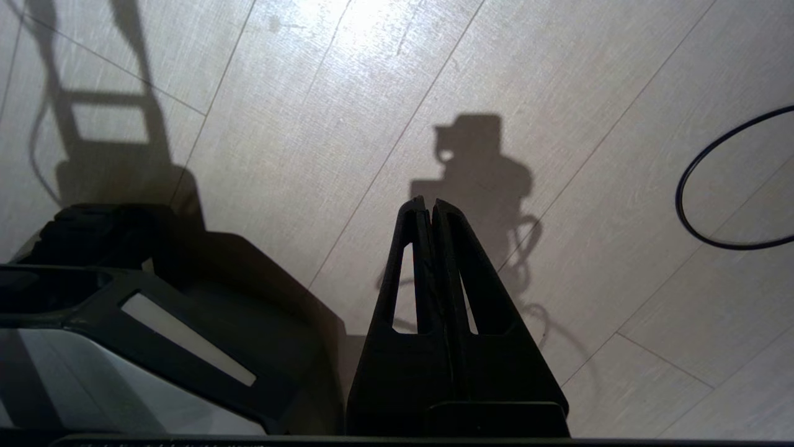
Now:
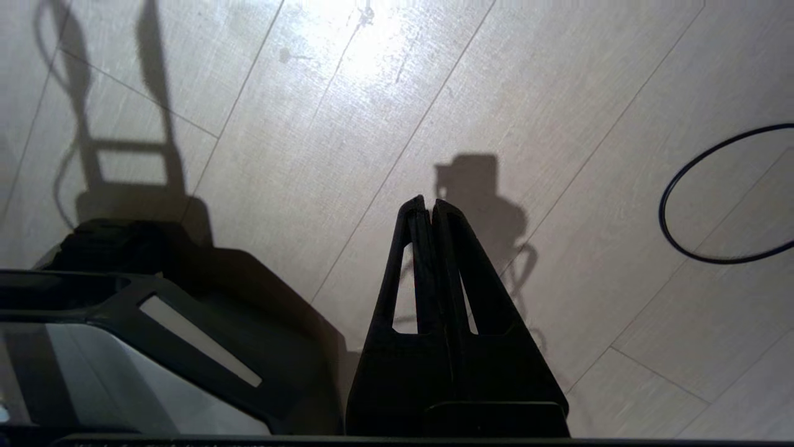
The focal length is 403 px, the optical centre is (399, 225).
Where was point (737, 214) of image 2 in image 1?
[760, 198]
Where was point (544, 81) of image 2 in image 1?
[559, 53]
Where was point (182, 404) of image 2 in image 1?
[171, 408]
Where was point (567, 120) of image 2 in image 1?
[583, 97]
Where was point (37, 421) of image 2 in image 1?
[19, 425]
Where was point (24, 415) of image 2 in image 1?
[6, 419]
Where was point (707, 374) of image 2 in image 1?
[714, 359]
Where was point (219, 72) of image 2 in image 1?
[204, 42]
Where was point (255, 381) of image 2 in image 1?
[249, 379]
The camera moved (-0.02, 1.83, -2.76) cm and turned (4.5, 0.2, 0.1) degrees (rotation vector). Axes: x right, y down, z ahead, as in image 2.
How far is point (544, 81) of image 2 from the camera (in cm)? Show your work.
Match in image 1: (559, 53)
Lens distortion: small
Without the rotation = (559, 53) rotated by (-4.5, -0.2, -0.1) degrees = (552, 89)
Parallax in x = 552 - 544 = 8 px, too small to triangulate
Depth: about 46.3 cm
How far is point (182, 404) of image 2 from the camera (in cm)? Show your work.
Match in image 1: (171, 408)
Lens distortion: small
Without the rotation = (171, 408) rotated by (-4.5, -0.2, -0.1) degrees = (160, 449)
Parallax in y = 449 - 404 = 45 px
Pixels from centre = 449 - 225 = 224 px
Depth = (focal length * move down - pixels from centre * move ahead) / parallax = (403 * 1.83 - 224 * (-2.76)) / 45 = (737.49 - (-618.24)) / 45 = 1355.73 / 45 = 30.1 cm
